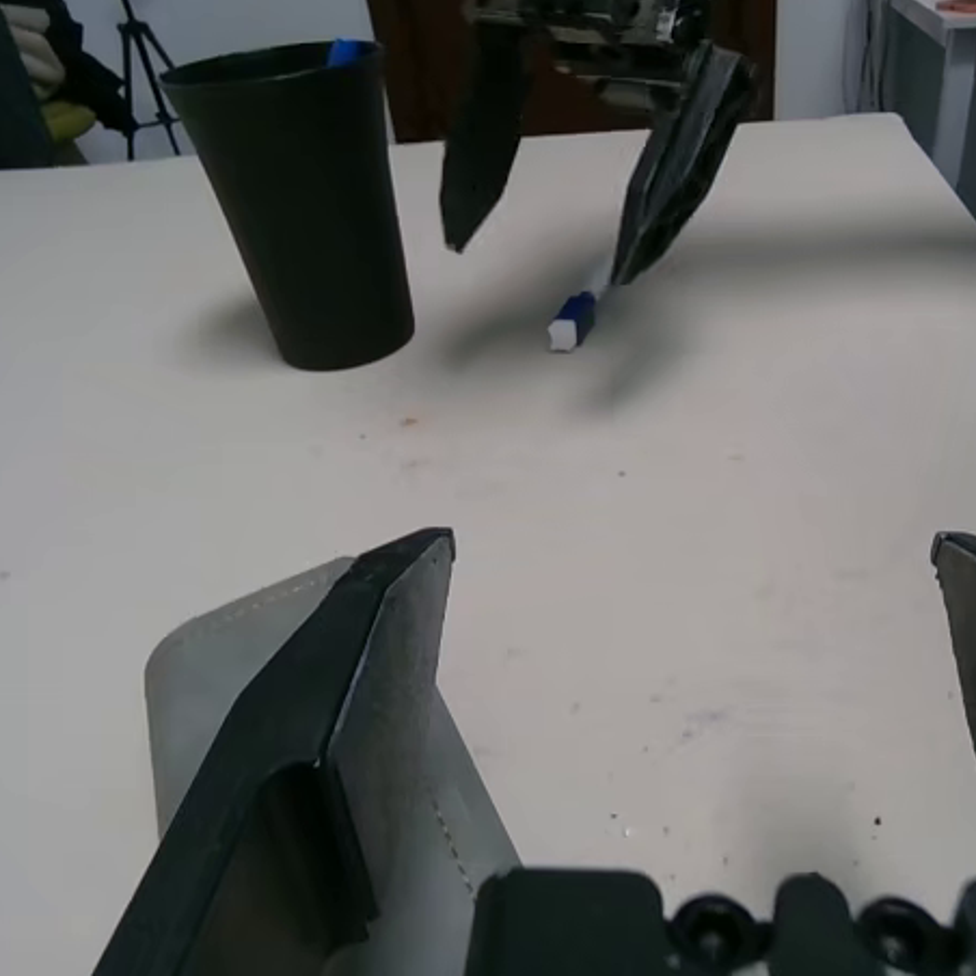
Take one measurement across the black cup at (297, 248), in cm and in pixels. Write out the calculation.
Physical size ≈ 13.3 cm
Opposite edges: (269, 51), (315, 369)
Size in pixels = √((315 - 269)² + (369 - 51)²) = 321 px
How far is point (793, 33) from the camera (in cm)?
186.7
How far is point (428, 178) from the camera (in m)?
0.58
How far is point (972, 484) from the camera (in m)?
0.26
